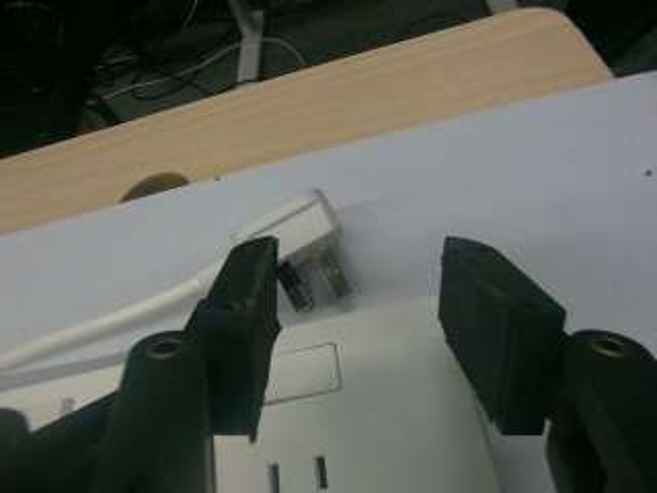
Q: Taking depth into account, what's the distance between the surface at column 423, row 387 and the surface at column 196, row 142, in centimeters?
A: 21.4 centimetres.
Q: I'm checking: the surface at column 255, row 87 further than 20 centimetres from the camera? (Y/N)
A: Y.
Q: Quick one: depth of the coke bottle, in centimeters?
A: No coke bottle visible.
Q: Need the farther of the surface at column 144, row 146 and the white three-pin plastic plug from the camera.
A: The surface at column 144, row 146.
